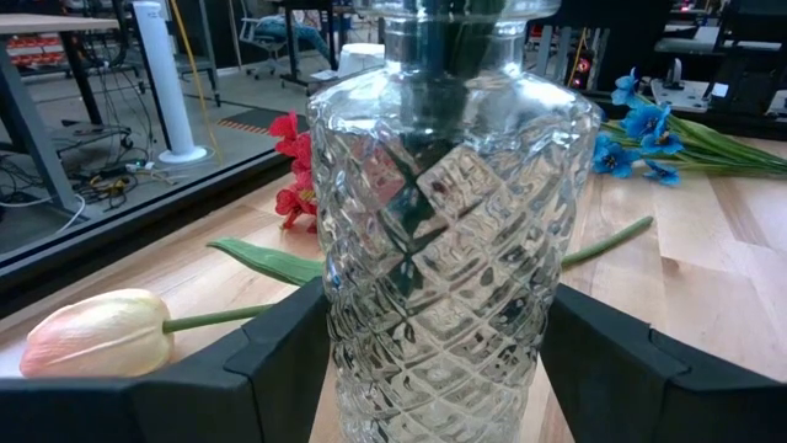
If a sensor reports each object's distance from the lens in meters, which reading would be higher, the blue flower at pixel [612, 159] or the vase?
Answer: the blue flower
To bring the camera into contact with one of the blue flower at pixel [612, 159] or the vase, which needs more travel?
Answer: the blue flower
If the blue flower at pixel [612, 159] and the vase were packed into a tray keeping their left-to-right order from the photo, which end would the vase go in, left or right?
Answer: left
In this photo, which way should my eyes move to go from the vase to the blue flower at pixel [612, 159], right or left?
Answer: right
